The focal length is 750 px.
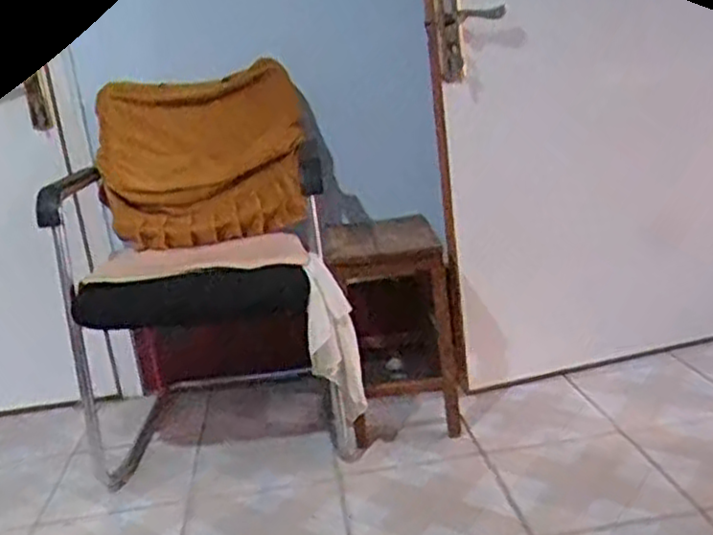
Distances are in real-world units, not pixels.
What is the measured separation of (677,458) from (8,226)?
1.562m

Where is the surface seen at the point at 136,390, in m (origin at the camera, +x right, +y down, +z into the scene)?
(-0.540, 0.302, 1.852)

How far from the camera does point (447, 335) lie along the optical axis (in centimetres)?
148.3

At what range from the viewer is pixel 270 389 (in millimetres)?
1667

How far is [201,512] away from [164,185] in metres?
0.707

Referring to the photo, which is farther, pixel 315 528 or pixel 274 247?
pixel 274 247

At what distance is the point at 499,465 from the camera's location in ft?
4.582

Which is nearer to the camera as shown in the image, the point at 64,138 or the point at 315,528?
the point at 315,528

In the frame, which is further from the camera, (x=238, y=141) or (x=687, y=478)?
(x=238, y=141)

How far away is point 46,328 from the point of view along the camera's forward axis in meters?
1.880

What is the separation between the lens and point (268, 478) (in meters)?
1.470

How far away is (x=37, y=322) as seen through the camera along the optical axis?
74.15 inches

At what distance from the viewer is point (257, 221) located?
5.469ft

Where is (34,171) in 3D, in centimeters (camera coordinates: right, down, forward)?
(-76.0, -22.8, 178.3)

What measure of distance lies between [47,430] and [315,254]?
2.775 ft

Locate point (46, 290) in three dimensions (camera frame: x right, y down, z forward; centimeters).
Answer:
(-76.6, 5.6, 186.5)

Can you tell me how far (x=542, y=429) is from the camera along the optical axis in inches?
56.59

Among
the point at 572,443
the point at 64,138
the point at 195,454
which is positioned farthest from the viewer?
the point at 64,138

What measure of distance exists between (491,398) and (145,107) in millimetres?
976

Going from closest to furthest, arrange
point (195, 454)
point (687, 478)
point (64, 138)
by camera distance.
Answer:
point (687, 478)
point (195, 454)
point (64, 138)

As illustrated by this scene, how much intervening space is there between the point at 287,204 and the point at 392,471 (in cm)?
61.0

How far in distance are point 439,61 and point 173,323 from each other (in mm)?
779

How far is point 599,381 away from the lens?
152.2cm
